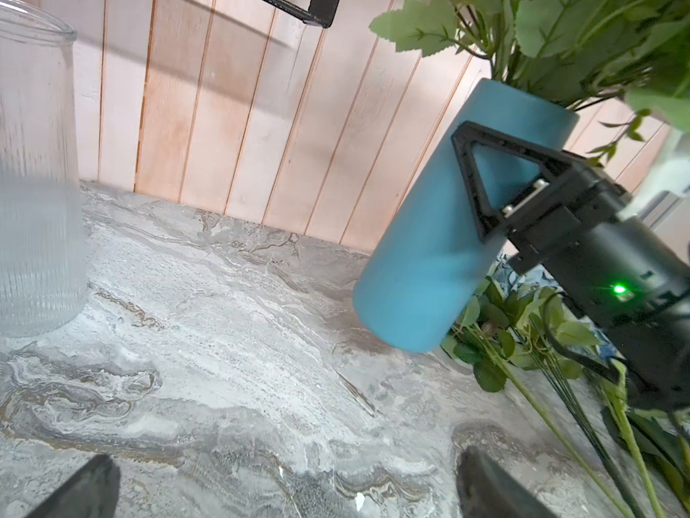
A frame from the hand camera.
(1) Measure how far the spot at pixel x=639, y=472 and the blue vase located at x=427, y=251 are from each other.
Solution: Roughly 13.8 inches.
